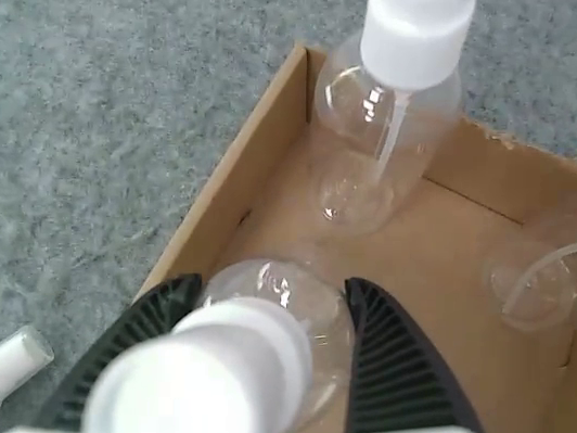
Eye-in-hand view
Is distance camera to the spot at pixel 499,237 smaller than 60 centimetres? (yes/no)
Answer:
Yes.
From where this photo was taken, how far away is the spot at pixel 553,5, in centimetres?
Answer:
~26.8 centimetres.
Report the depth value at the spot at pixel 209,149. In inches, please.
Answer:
~9.7 inches.
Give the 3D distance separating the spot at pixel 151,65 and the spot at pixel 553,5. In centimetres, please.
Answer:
~22.0 centimetres.
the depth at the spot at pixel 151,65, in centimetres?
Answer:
~26.1 centimetres.
